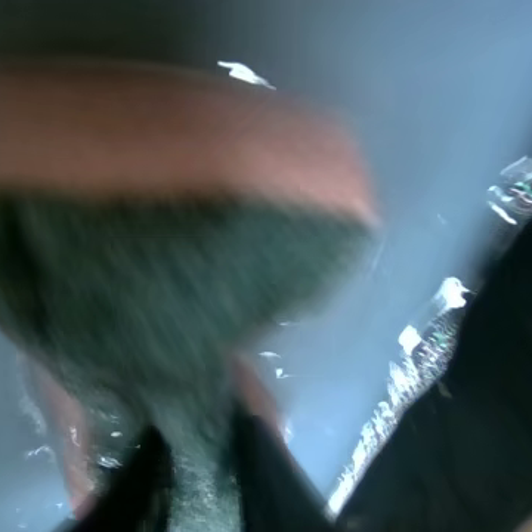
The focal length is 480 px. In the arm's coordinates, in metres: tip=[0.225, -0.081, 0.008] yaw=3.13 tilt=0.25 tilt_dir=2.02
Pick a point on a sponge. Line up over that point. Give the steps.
Sponge: pixel (147, 253)
Spot straight below the gripper: (202, 437)
Error right in the picture ≈ -0.007 m
Error up in the picture ≈ 0.041 m
Picture right, in the arm's axes = (cos(yaw), sin(yaw)) = (cos(3.13), sin(3.13)) = (-1.000, 0.012)
Picture up, in the arm's axes = (-sin(yaw), cos(yaw)) = (-0.012, -1.000)
Move = error right × picture right + error up × picture up = -0.007 × (-1.000, 0.012) + 0.041 × (-0.012, -1.000) = (0.007, -0.041) m
New position = tip + move = (0.225, -0.081) + (0.007, -0.041) = (0.232, -0.122) m
Distance to move = √(0.007² + (-0.041)²) = 0.042 m
Already lined up (within 0.02 m)? 0.042 ≥ 0.02, so no
